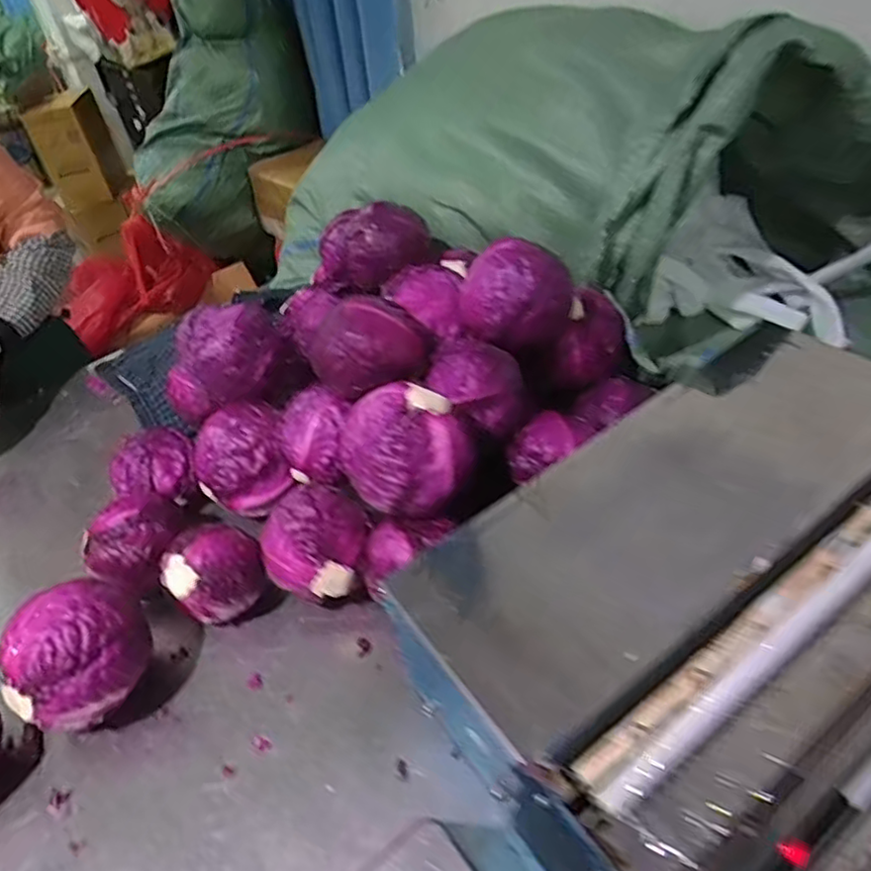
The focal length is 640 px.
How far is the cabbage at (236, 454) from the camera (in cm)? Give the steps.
Endpoints: (244, 403), (245, 518)
Actual span ≈ 13.6 cm
Apparent span = √((245 - 244)² + (518 - 403)²) = 115 px
Distance = focal length · actual span / apparent span = 640 · 13.6 / 115 = 75.7 cm
